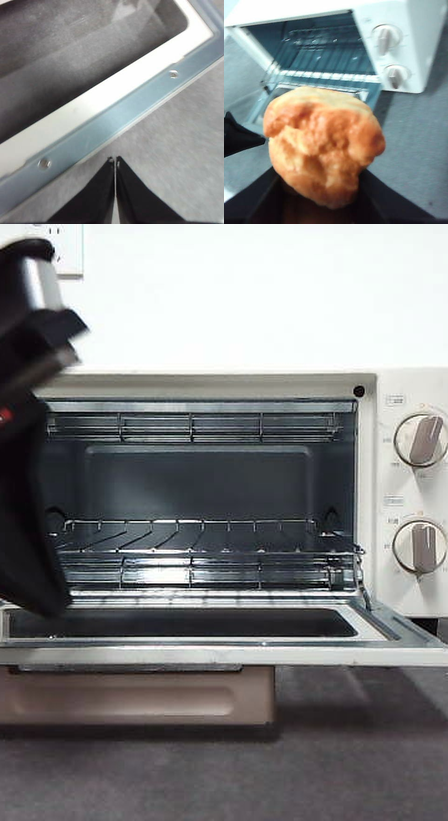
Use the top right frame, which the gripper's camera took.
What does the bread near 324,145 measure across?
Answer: That'd be about 0.047 m.
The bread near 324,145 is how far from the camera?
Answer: 0.078 m or so.
